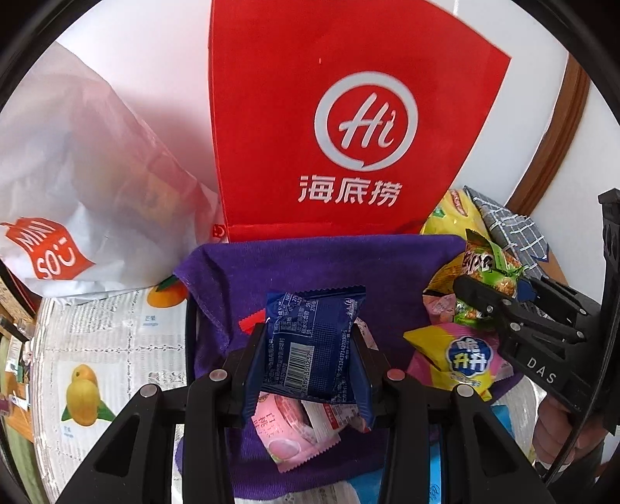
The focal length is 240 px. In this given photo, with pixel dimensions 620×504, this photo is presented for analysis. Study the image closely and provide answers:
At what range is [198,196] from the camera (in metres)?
0.220

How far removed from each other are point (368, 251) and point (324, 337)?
16.7 centimetres

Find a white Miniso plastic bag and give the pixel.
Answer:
(78, 186)

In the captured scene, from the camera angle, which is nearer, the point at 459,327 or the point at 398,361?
the point at 459,327

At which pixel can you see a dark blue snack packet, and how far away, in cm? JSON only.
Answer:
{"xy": [314, 345], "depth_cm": 10.4}

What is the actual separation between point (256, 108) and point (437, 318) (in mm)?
245

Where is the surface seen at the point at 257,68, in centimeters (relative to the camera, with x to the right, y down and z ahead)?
(-2.9, -12.1, 10.4)

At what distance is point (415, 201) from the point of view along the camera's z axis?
0.217 meters

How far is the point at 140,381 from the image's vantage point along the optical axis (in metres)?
0.156

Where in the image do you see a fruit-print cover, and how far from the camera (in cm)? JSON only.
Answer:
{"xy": [109, 349], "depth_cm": 16.4}

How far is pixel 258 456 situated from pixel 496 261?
0.737 ft

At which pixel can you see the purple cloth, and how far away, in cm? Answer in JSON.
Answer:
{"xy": [310, 268], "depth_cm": 24.4}

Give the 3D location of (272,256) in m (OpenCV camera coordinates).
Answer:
(-0.032, -0.012, 0.227)

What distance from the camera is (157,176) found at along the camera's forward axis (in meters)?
0.158

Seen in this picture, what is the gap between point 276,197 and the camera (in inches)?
7.63

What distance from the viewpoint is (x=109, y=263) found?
0.146 metres

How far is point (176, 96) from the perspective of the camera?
177 mm

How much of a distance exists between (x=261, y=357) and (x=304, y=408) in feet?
0.247

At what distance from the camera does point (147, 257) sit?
173 millimetres

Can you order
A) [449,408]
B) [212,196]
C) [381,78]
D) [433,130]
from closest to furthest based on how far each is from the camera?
1. [449,408]
2. [381,78]
3. [433,130]
4. [212,196]
